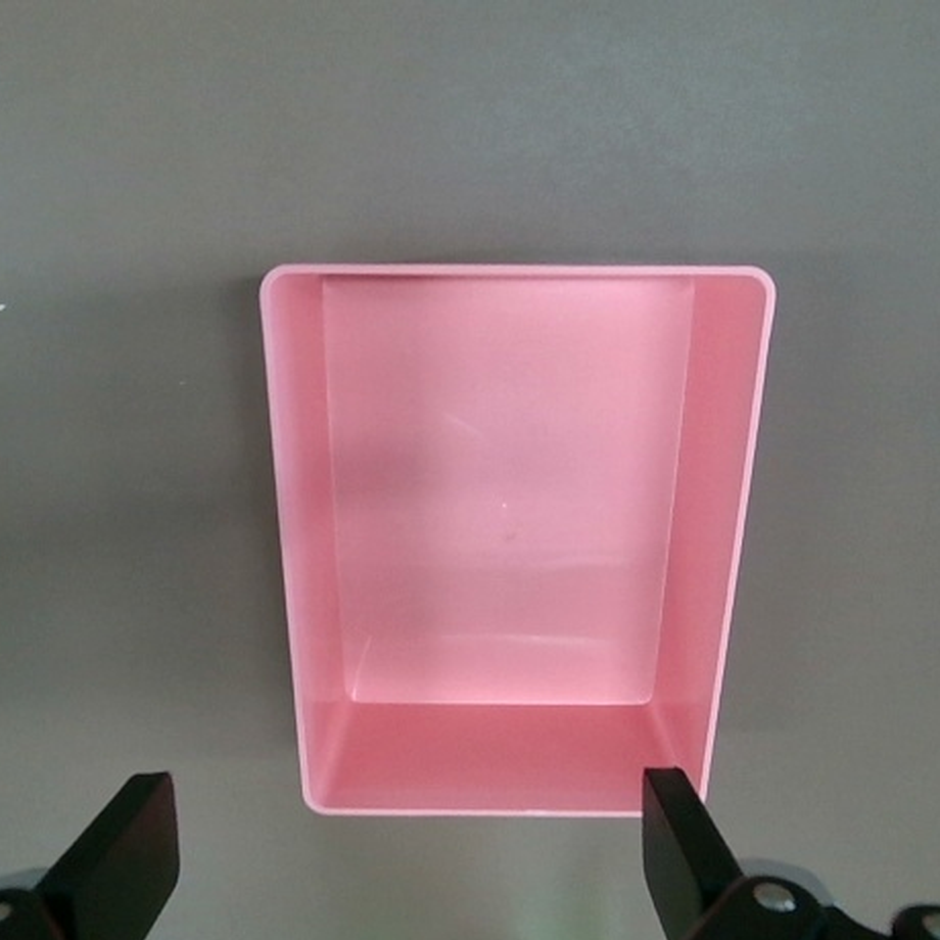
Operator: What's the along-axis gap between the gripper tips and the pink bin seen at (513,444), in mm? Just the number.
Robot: 338
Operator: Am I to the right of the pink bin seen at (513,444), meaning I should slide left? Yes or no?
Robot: no
